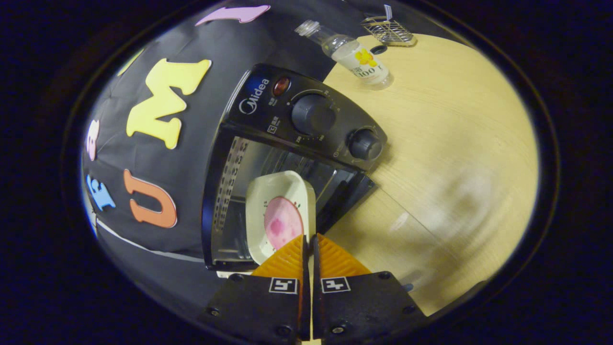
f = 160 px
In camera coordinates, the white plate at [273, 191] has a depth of 7.9 inches.
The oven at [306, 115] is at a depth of 4.0 inches.
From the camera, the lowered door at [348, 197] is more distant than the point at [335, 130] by 2.9 inches.
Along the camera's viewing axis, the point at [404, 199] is 6.6 inches out.
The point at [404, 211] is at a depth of 6.5 inches.
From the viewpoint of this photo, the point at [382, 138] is 6.7 inches away.
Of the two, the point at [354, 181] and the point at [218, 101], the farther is the point at [218, 101].
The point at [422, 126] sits 6.2 inches from the camera.
